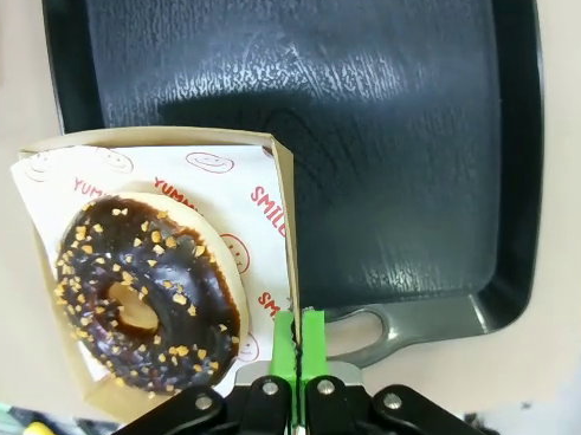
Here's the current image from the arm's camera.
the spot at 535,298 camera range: 29cm
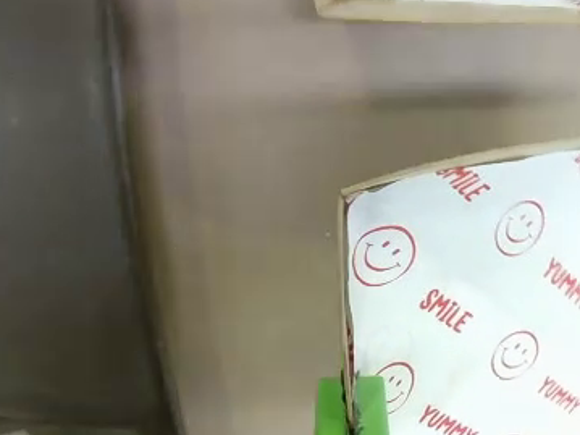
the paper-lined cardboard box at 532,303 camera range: 16cm
